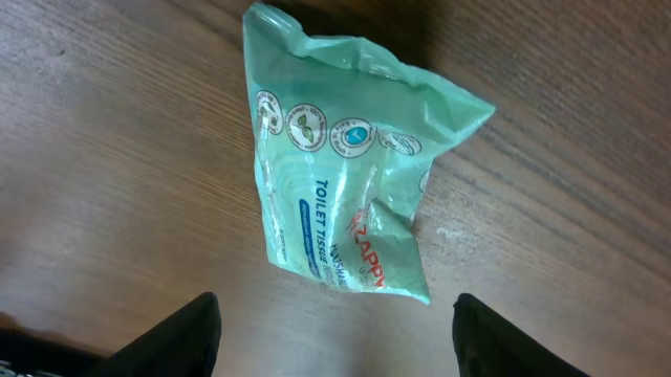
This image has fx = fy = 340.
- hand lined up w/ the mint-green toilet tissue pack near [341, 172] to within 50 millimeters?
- Yes.
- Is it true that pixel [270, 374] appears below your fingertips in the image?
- Yes.
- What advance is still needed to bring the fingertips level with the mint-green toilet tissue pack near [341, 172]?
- About 2.9 centimeters.
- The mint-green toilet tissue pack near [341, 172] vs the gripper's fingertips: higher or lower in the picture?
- Higher.
